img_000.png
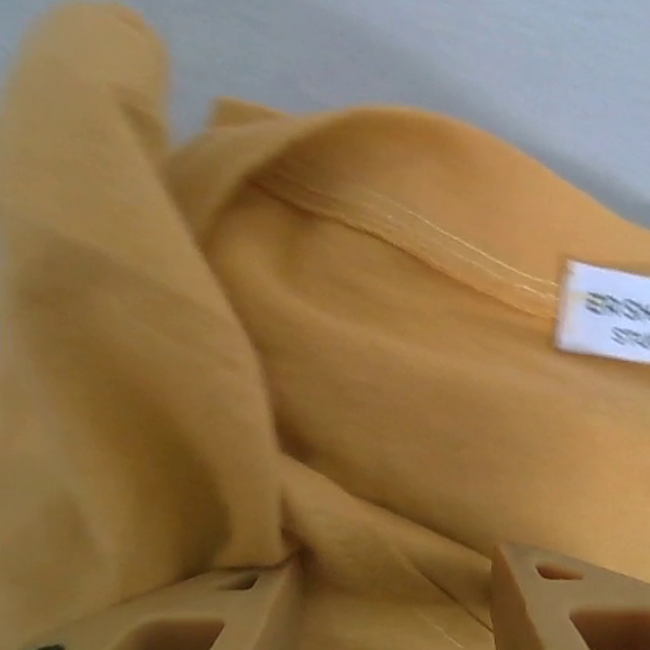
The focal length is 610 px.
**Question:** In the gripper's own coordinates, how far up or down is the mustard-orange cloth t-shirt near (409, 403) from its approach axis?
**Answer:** Up: 1.8cm

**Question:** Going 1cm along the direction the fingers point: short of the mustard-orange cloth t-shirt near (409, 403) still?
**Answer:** Yes

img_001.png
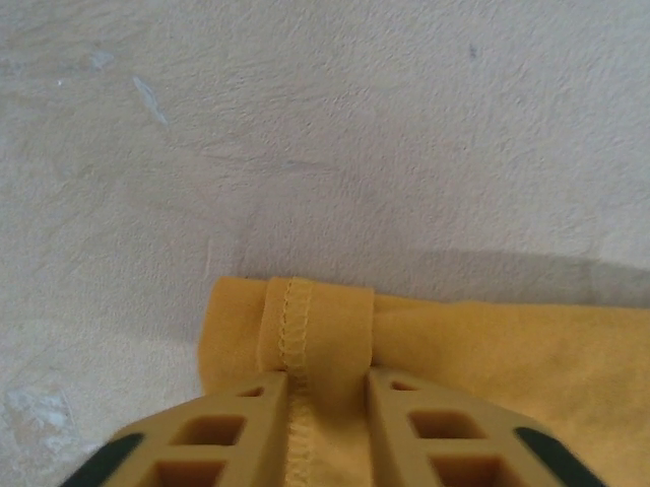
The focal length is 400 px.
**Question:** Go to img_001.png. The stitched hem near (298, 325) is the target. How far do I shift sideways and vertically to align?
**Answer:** Left: 0.6cm; up: 1.4cm

